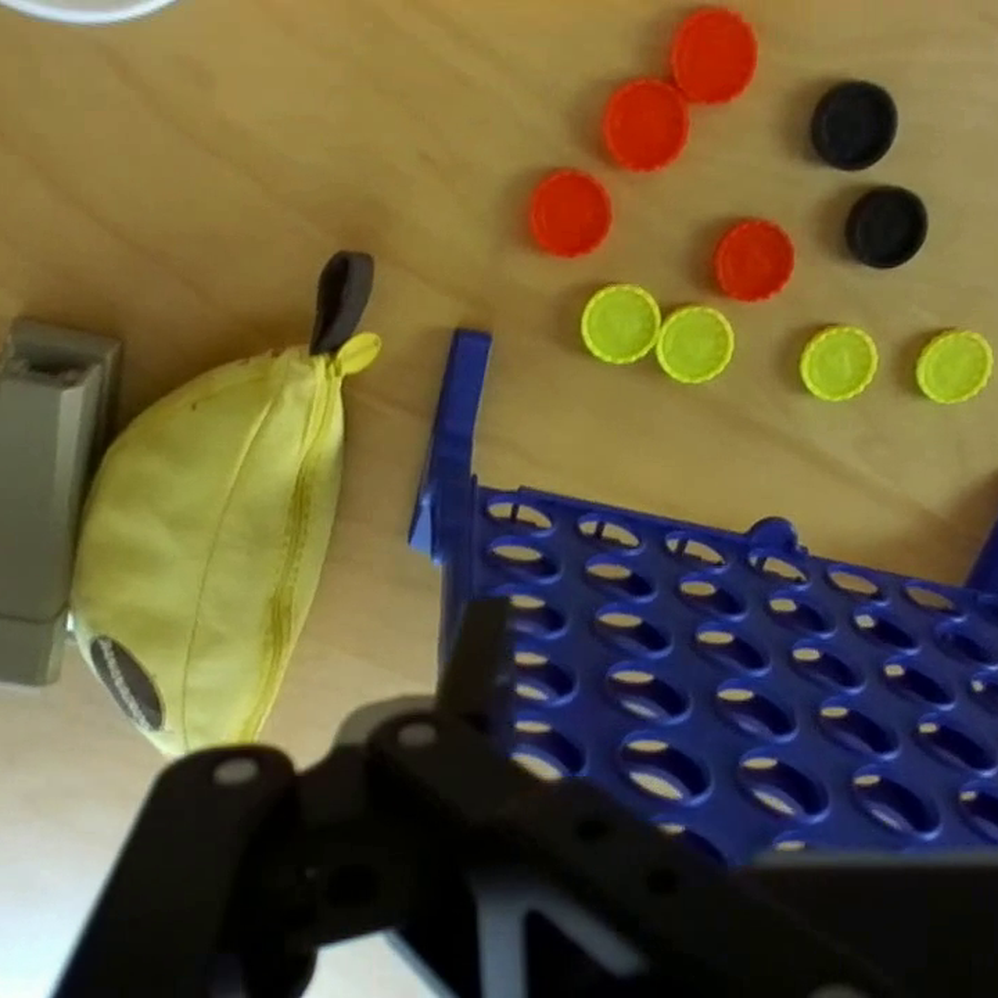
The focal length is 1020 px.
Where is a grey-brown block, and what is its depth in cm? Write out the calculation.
Pixel: (25, 513)
Edges: (8, 682), (62, 327)
Size in the image = √((62 − 8)² + (682 − 327)²) = 359 px
Physical size ≈ 14.0 cm
Depth = focal length × physical size / size in the image = 1020 × 14.0 / 359 = 39.8 cm
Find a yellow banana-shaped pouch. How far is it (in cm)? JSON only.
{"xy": [205, 556], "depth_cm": 39.6}
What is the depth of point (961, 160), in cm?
39.8
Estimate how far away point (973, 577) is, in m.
0.483
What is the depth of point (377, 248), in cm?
39.3
